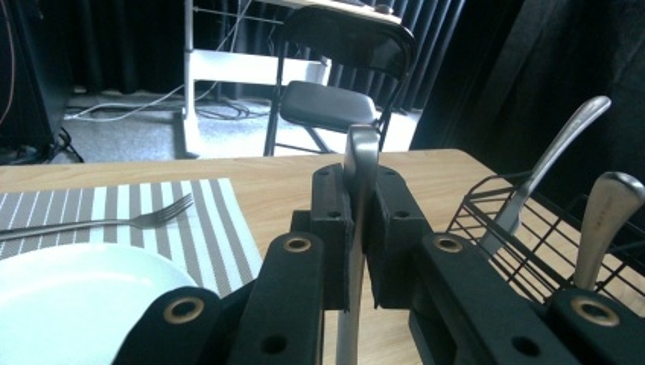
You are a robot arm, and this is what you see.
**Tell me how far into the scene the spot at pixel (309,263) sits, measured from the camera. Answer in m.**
Approx. 0.066 m.

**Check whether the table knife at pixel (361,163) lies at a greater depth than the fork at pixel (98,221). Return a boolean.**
False

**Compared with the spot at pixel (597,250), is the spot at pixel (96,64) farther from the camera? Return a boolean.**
True

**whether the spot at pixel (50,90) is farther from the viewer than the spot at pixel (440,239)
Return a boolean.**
True

